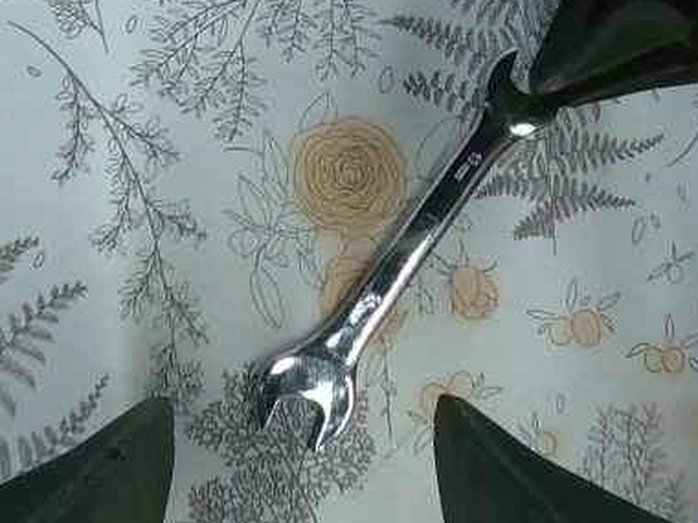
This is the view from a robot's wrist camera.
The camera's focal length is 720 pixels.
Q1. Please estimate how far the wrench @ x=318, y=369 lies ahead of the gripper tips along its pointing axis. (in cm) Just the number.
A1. 5.6

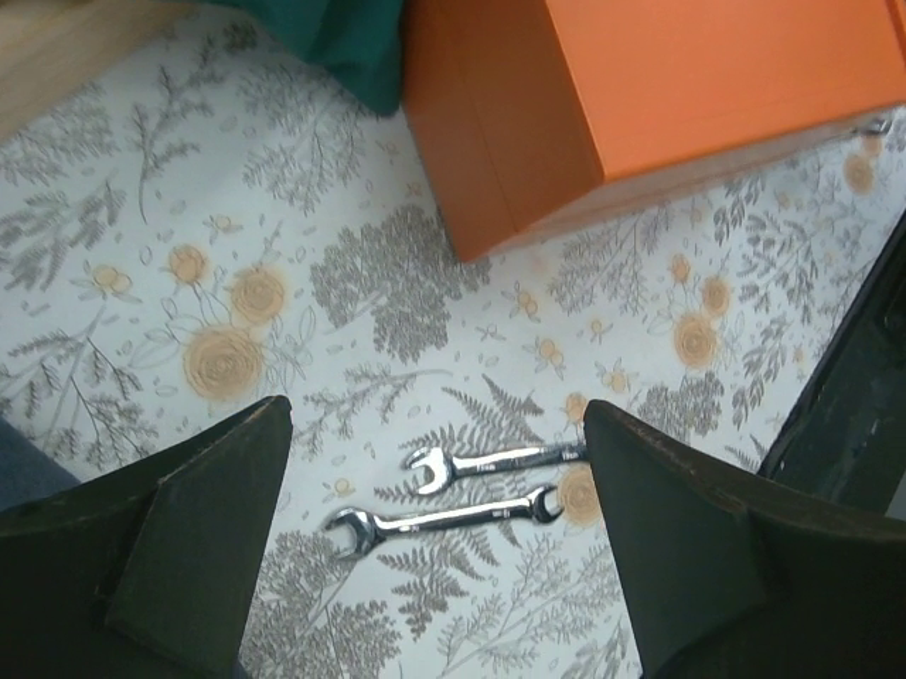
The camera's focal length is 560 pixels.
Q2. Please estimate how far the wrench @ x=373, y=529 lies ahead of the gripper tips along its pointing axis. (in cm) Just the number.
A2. 3.8

